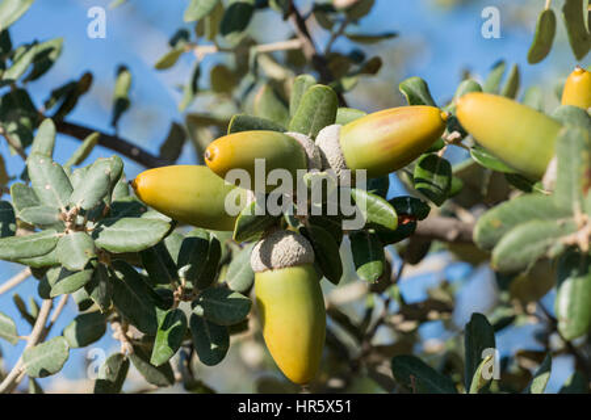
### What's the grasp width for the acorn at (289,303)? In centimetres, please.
1.6 centimetres

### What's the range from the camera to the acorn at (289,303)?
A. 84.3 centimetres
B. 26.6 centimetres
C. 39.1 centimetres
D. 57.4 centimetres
B

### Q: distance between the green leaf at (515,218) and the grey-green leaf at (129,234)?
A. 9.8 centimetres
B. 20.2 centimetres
A

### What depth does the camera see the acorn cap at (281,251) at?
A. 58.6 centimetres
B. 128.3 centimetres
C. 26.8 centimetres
C

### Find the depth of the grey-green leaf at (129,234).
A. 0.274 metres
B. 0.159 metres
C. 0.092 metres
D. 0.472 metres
A

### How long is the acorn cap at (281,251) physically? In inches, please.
0.6 inches

